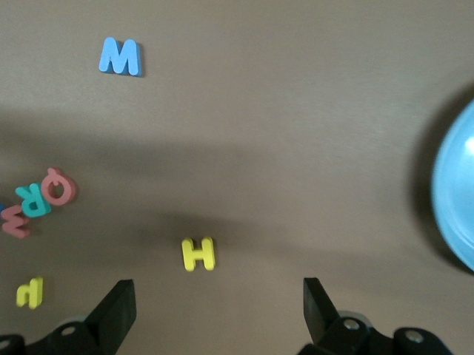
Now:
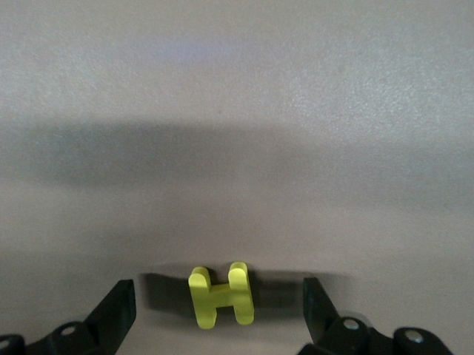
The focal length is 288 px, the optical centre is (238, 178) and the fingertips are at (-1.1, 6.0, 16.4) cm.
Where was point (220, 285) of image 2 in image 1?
[198, 248]
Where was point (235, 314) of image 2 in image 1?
[204, 264]
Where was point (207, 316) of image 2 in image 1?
[190, 262]
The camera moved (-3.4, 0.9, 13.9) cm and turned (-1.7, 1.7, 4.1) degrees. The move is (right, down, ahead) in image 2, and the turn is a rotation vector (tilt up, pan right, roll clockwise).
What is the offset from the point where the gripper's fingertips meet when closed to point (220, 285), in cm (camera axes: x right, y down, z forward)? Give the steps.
Same point in image 1: (198, 248)
Lens distortion: small
Without the rotation = (198, 248) rotated by (1.7, -1.7, -4.1) degrees = (194, 242)
Disparity in y = 242 - 285 = -43 px
Pixels from centre = 242 - 178 = 64 px
Depth = (focal length * move down - pixels from centre * move ahead) / disparity = (288 * 0.9 - 64 * 13.9) / (-43) = (259.2 - 889.6) / (-43) = -630.4 / (-43) = 14.7 cm
Right of the camera = (x - centre x) * depth / focal length = (220 - 238) * 14.7 / 288 = -0.9 cm
Down from the camera = (y - centre y) * depth / focal length = (285 - 178) * 14.7 / 288 = 5.5 cm
From the fingertips = (right, down, depth) - fingertips = (-0.9, 5.5, 14.7) - (-1.1, 6.0, 16.4) = (0.2, -0.5, -1.7) cm
Would closing now pinch that exact spot? yes
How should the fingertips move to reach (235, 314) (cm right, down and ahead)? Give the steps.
Same point in image 1: (204, 264)
Lens distortion: small
Without the rotation = (204, 264) rotated by (1.7, -1.7, -4.1) degrees = (202, 258)
Disparity in y = 258 - 314 = -56 px
Pixels from centre = 258 - 178 = 80 px
Depth = (focal length * move down - pixels from centre * move ahead) / disparity = (288 * 0.9 - 80 * 13.9) / (-56) = (259.2 - 1112) / (-56) = -852.8 / (-56) = 15.2 cm
Right of the camera = (x - centre x) * depth / focal length = (235 - 238) * 15.2 / 288 = -0.2 cm
Down from the camera = (y - centre y) * depth / focal length = (314 - 178) * 15.2 / 288 = 7.2 cm
From the fingertips = (right, down, depth) - fingertips = (-0.2, 7.2, 15.2) - (-1.1, 6.0, 16.4) = (0.9, 1.2, -1.2) cm
Would closing now pinch that exact spot? maybe
